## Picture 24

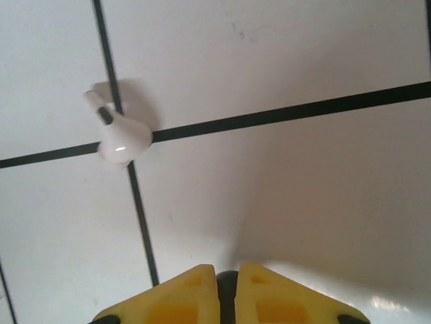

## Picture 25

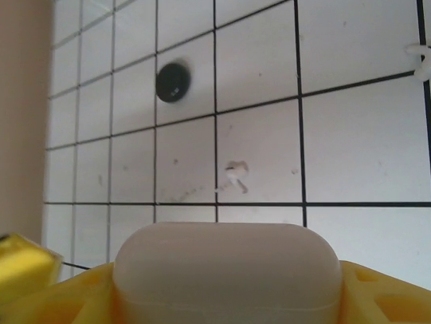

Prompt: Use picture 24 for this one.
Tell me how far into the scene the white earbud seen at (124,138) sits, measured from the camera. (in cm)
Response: 10.3 cm.

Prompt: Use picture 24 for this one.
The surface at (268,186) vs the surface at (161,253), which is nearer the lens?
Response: The surface at (268,186).

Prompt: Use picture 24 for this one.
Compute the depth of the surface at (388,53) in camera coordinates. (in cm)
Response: 8.0 cm.

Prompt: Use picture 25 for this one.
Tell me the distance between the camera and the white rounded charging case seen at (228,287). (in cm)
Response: 6.9 cm.

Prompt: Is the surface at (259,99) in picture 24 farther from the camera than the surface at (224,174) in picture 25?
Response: Nope.

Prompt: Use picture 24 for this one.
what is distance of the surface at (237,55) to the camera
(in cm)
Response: 9.6 cm.

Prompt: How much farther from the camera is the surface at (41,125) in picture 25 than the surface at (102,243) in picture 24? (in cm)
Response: 50.3 cm.

